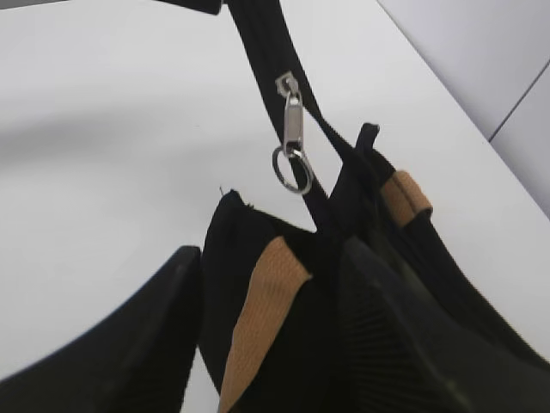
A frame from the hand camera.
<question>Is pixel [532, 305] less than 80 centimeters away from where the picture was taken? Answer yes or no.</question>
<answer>Yes.</answer>
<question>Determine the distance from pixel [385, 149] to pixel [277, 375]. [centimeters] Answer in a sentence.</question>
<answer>The distance from pixel [385, 149] to pixel [277, 375] is 30.1 centimeters.</answer>
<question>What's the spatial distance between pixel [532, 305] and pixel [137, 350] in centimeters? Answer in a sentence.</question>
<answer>Measured point to point, pixel [532, 305] and pixel [137, 350] are 40.5 centimeters apart.</answer>
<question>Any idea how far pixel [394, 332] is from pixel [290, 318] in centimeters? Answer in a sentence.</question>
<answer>Going straight from pixel [394, 332] to pixel [290, 318] covers 14.0 centimeters.</answer>
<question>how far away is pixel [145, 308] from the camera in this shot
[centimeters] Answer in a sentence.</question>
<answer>The range from the camera to pixel [145, 308] is 8.4 centimeters.</answer>
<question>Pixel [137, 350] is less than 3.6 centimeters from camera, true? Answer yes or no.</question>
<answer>No.</answer>
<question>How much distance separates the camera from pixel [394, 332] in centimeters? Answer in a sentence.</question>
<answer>From the lens, pixel [394, 332] is about 7.9 centimeters away.</answer>
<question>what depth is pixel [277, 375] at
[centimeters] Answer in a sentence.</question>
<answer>From the lens, pixel [277, 375] is about 23.3 centimeters away.</answer>
